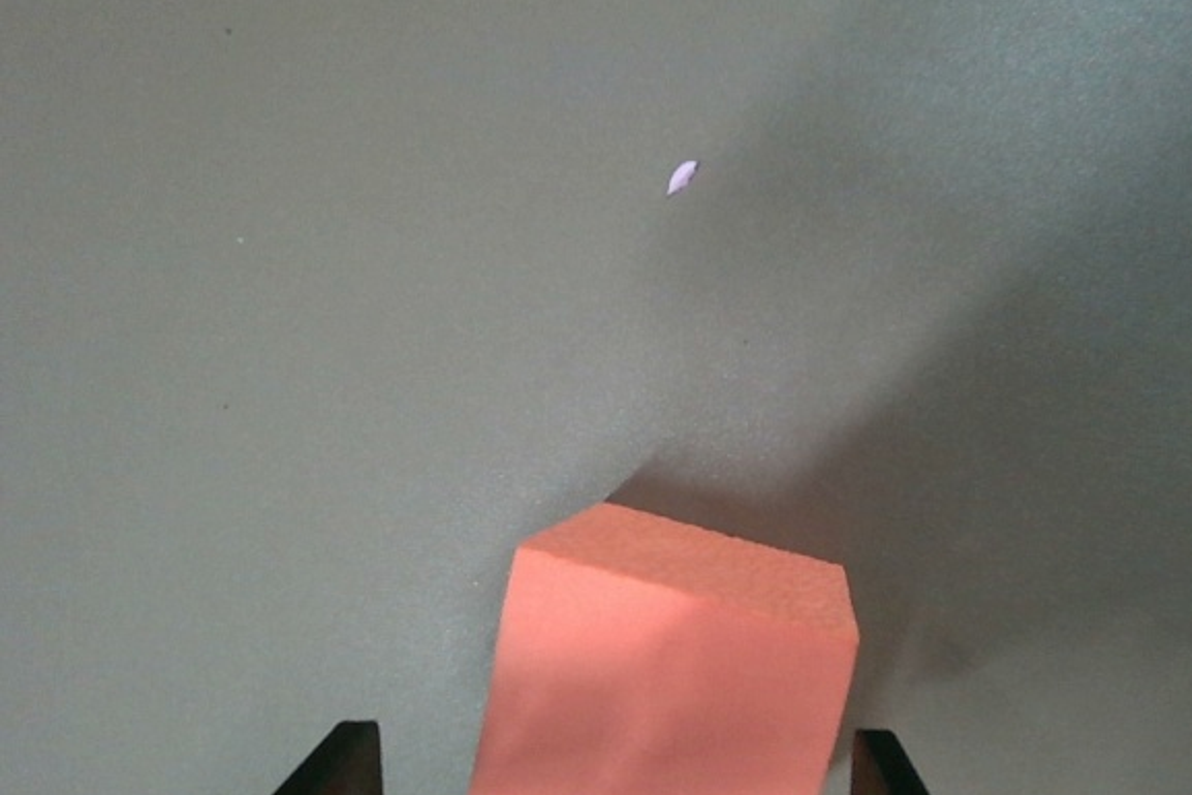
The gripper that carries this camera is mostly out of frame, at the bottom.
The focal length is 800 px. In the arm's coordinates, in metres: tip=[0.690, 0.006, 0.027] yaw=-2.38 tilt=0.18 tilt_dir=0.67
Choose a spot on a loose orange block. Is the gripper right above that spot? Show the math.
Loose orange block: pixel (662, 738)
Going straight down, the gripper lands at: (617, 769)
Offset right in the image: about 0.015 m
Offset up in the image: about 0.019 m
Image right, in the arm's axes = (cos(yaw), sin(yaw)) = (cos(-2.38), sin(-2.38)) = (-0.724, -0.690)
Image up, in the arm's axes = (-sin(yaw), cos(yaw)) = (0.690, -0.724)
Move = offset right * image right + offset up * image up = 0.015 * (-0.724, -0.690) + 0.019 * (0.690, -0.724) = (0.002, -0.024) m
Target = tip + move = (0.690, 0.006) + (0.002, -0.024) = (0.692, -0.018) m
Length of the move = sqrt(0.002^2 + (-0.024)^2) = 0.024 m
Lined up (within 0.02 m)? 0.024 >= 0.02, so no
